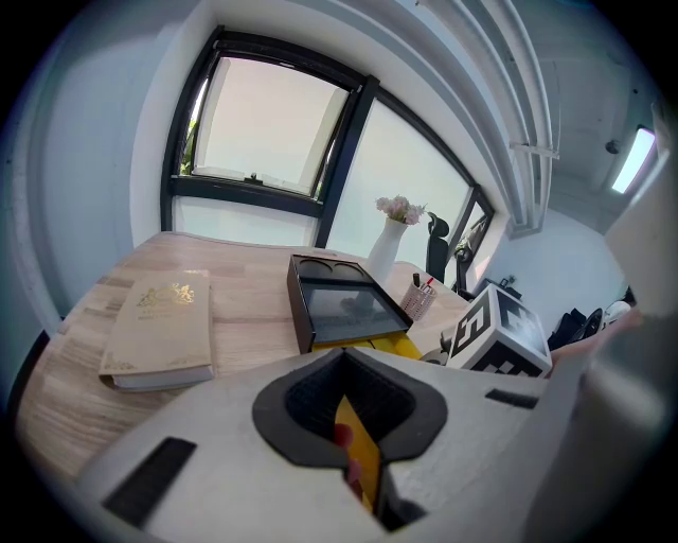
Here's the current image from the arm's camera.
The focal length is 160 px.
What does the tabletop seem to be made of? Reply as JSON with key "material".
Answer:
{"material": "wood"}
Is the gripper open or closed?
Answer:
Partly open, around something yellow
camera-to-pixel column 411, row 145 minus camera-to-pixel column 339, row 176 (inches)? Answer in a sentence.
Answer:
The offset in depth of pixel column 411, row 145 relative to pixel column 339, row 176 is 6.1 inches.
I'm trying to tell which is farther from the camera, pixel column 243, row 230 or the black sleeve box at pixel column 344, row 309. Answer in a sentence.
Answer:
Between pixel column 243, row 230 and the black sleeve box at pixel column 344, row 309, the greater distance from the camera belongs to pixel column 243, row 230.
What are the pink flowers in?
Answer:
A white vase
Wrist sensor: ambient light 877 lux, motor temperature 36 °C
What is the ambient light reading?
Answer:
877 lux
